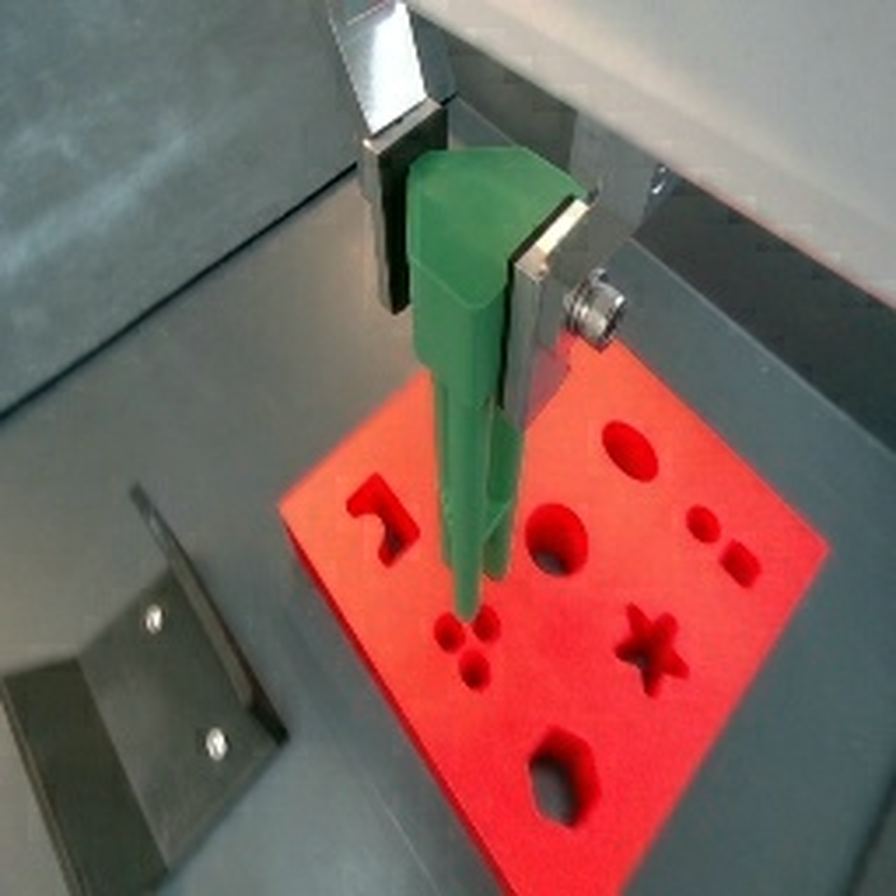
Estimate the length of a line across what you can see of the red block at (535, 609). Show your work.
True span ≈ 22.9 cm
Opposite edges: (411, 734), (713, 432)
Span in the image = √((713 - 411)² + (734 - 432)²) = 427 px
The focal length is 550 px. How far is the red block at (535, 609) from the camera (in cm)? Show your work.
Distance from the camera = focal length × true span / span in the image = 550 × 22.9 / 427 = 29.5 cm
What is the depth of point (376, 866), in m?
0.289
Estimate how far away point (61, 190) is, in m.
0.415
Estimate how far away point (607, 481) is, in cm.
32.7
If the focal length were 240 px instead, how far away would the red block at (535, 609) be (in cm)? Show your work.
Distance from the camera = focal length × true span / span in the image = 240 × 22.9 / 427 = 12.9 cm
